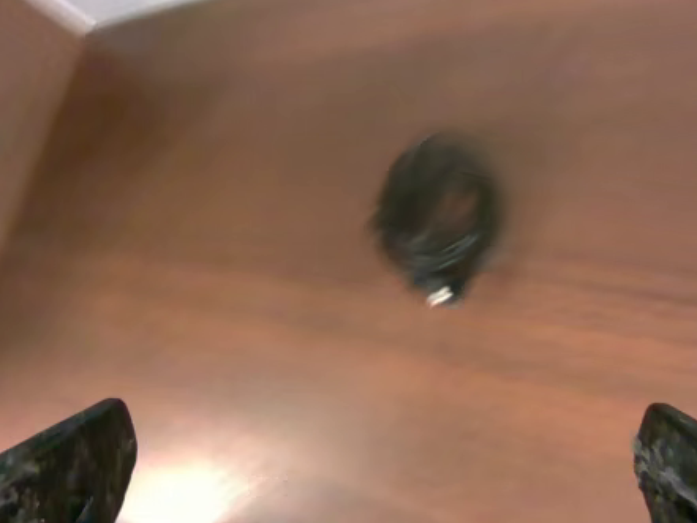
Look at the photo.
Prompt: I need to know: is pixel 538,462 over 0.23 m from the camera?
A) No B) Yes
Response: B

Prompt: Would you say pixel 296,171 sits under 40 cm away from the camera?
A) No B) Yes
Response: A

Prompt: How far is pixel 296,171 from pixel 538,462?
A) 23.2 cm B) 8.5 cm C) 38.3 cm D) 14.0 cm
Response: C

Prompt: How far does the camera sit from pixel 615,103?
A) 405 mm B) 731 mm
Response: A

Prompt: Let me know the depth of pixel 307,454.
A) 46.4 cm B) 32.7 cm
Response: A

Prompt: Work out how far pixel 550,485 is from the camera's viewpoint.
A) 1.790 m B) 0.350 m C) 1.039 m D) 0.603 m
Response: B

